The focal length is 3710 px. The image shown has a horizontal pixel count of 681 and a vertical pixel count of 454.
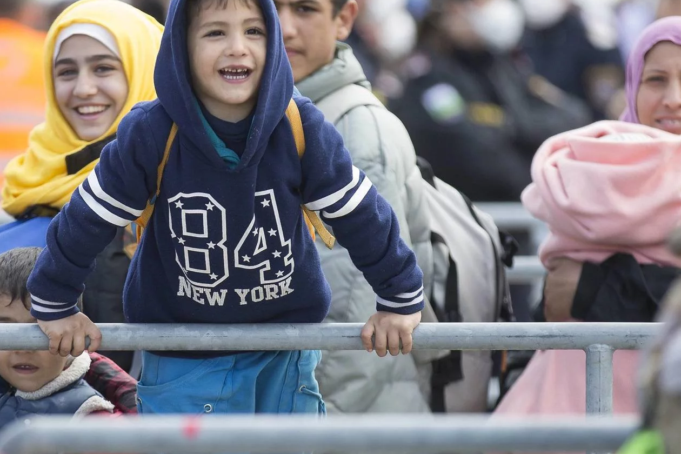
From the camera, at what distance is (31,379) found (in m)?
9.71

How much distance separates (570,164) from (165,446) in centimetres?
443

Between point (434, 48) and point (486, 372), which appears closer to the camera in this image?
point (486, 372)

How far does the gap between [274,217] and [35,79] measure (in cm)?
1083

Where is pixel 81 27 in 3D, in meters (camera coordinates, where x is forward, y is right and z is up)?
(11.46, -0.80, 0.62)

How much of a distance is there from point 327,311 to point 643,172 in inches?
45.4

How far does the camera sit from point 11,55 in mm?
19956

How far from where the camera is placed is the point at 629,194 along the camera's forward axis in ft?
34.4

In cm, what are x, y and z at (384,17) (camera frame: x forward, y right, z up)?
(3080, 36, 173)

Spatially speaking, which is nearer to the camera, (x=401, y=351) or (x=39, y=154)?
(x=401, y=351)

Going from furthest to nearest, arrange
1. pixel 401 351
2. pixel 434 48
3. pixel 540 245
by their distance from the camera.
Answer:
1. pixel 434 48
2. pixel 540 245
3. pixel 401 351

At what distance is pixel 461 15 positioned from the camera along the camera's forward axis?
67.0 feet

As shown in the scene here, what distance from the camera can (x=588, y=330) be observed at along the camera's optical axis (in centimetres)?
868

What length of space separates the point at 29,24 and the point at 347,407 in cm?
2104

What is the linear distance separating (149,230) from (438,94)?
9.34 m

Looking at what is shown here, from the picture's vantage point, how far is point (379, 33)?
2816cm

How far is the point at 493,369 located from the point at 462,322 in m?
2.26

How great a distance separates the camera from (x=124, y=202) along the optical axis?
9222 millimetres

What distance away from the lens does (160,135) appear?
9304mm

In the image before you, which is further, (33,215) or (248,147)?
(33,215)

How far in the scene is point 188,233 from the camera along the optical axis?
928 centimetres

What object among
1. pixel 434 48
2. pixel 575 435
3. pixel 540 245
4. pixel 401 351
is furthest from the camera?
pixel 434 48

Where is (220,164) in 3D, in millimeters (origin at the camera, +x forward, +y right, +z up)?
(9223, -299, 156)
